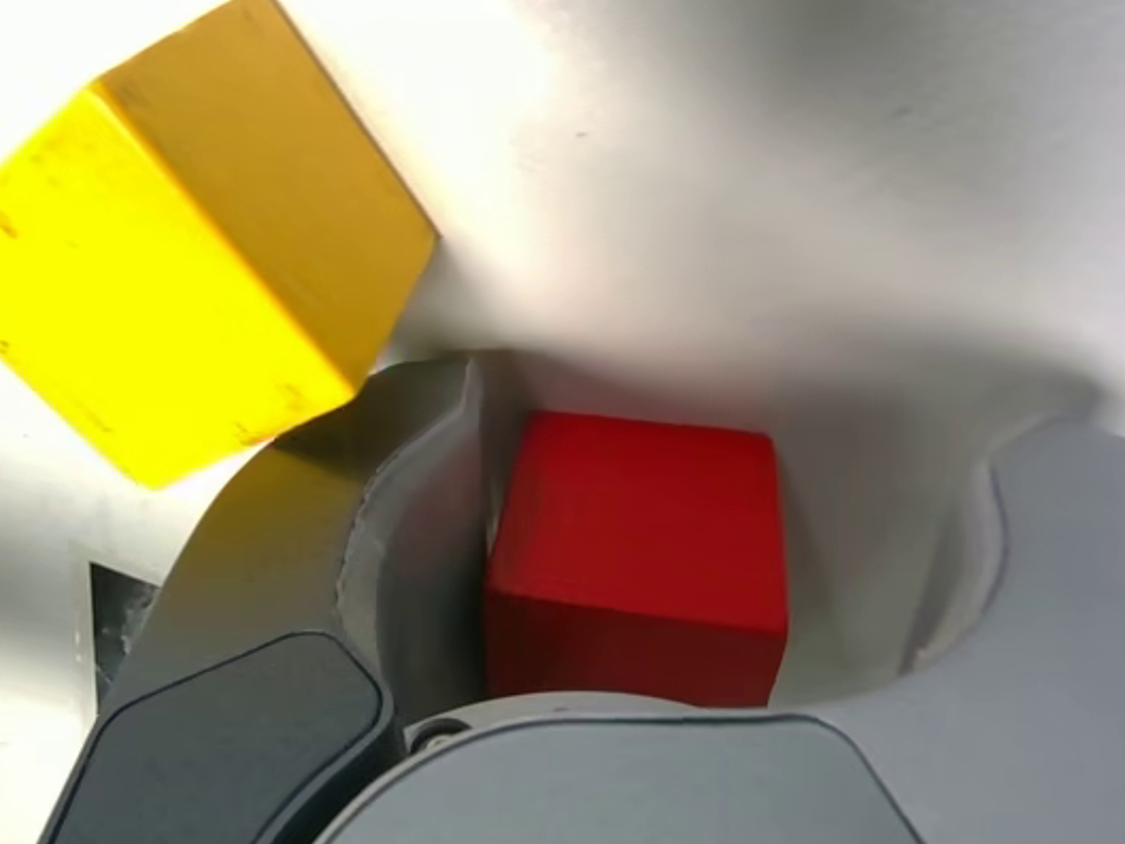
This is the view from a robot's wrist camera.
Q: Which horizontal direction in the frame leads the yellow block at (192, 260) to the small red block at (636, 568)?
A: right
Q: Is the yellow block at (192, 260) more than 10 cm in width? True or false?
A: False
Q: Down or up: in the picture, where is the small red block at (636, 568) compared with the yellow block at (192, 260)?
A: down
